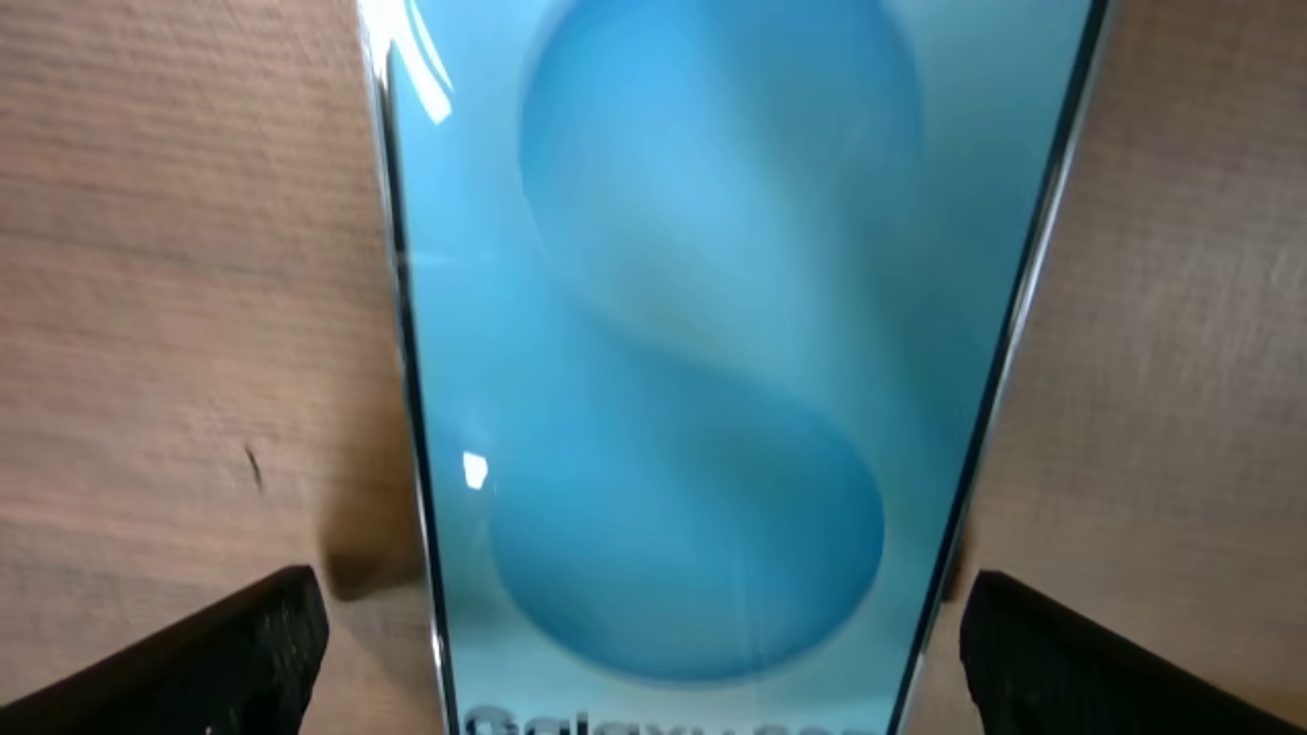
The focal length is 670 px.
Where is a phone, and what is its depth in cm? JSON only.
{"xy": [719, 190], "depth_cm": 7.5}
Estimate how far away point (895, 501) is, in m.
0.093
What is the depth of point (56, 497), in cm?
9.7
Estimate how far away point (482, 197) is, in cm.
7.6
